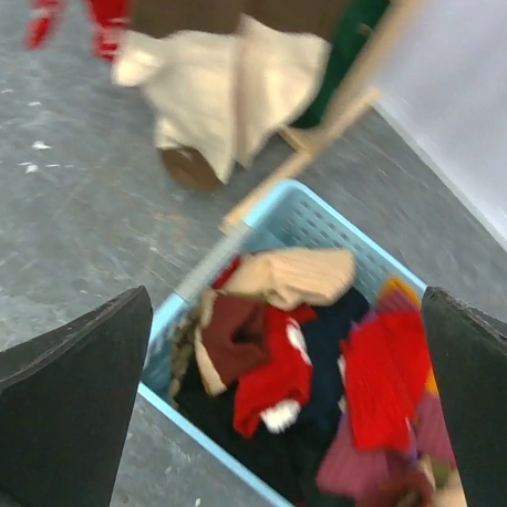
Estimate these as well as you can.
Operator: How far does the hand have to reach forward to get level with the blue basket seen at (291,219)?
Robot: 21.2 centimetres ahead.
